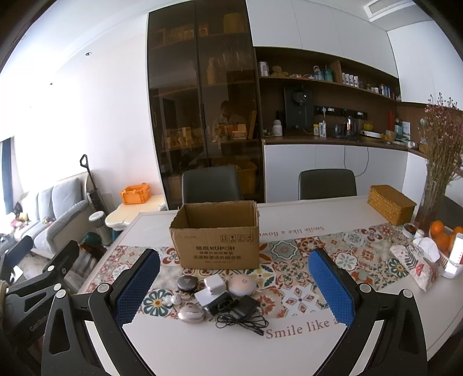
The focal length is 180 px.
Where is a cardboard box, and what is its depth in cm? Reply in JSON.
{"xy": [213, 235], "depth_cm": 43.4}
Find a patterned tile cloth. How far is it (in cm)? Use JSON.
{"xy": [286, 290], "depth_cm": 40.3}
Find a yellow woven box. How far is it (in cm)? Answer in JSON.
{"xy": [385, 193], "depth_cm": 63.7}
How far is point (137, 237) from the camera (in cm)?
68.0
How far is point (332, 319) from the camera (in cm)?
29.3
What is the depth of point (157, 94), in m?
1.124
